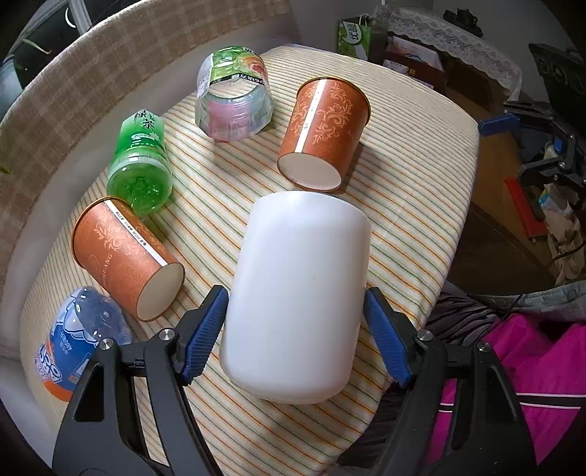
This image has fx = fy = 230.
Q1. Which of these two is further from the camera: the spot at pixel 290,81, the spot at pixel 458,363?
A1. the spot at pixel 290,81

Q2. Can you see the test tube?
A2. no

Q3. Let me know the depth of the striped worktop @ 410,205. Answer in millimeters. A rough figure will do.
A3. ~188 millimetres

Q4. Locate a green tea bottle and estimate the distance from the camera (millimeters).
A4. 141,165, 151 millimetres

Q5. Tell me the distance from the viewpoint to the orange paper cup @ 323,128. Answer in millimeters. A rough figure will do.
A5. ~155 millimetres

